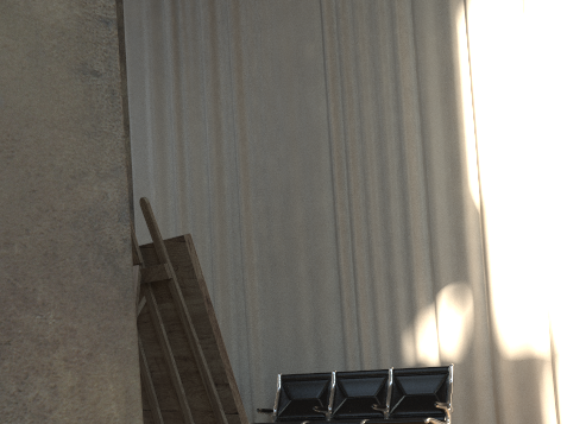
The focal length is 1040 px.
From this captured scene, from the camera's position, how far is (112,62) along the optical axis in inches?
117

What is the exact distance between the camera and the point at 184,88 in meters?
11.8

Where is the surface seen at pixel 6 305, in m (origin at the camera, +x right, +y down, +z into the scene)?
(-0.65, 0.22, 2.49)

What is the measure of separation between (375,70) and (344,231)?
1.65 meters

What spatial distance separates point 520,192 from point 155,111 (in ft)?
14.4

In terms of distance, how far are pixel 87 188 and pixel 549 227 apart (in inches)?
291

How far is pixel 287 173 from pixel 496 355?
2961 millimetres

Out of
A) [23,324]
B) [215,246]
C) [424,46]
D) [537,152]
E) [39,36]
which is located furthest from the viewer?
[215,246]

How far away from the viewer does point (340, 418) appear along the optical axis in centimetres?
958

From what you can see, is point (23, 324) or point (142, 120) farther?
point (142, 120)

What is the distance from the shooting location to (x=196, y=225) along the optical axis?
11.6 metres

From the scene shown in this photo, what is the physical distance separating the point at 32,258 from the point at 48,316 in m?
0.15

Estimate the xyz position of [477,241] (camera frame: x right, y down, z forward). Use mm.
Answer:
(1874, 288, 10017)

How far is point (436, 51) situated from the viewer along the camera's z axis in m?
10.3

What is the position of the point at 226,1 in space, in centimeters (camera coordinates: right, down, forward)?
(-61, -228, 1165)

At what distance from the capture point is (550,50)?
9.77m

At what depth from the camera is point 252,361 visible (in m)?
11.1

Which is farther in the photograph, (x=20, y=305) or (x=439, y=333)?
(x=439, y=333)

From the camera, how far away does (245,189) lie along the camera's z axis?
445 inches

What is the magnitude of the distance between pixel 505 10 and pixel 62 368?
8.15m

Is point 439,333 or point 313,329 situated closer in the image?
point 439,333

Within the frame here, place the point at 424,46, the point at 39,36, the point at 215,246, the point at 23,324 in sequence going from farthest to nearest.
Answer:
1. the point at 215,246
2. the point at 424,46
3. the point at 39,36
4. the point at 23,324

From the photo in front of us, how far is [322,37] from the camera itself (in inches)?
434
